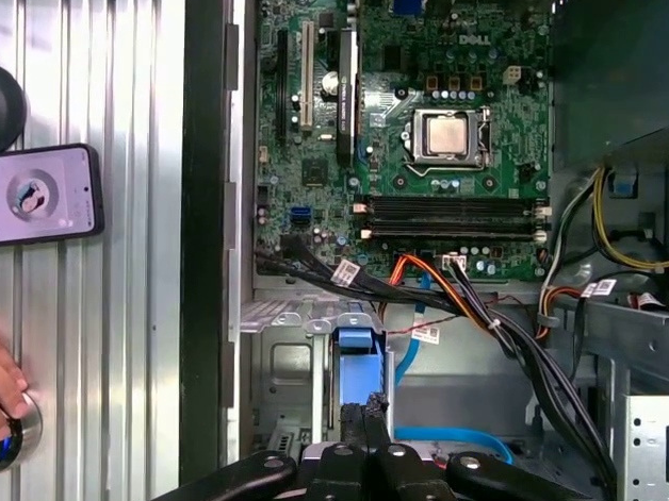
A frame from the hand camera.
Is distance camera to the point at (431, 114) smaller than 50 cm? (yes/no)
Yes.
From where this photo was taken, how far away is the phone near (47, 197) (centimetres)?
35.6 cm.
How far away from the viewer does the point at (394, 153) sit (centimetres)?
35.3 cm.
What is the depth value of the point at (235, 408) (centimetres)?
20.1 cm.
Please determine how far apart the point at (661, 110) and the phone near (47, 197) are. Answer in centimetres.
44.8 cm.
Between the point at (394, 153) and the point at (31, 399), how far is it (centimetres)?
38.3 cm.
How far back from the lens is the point at (592, 306) (centimetres)?
28.0 cm.
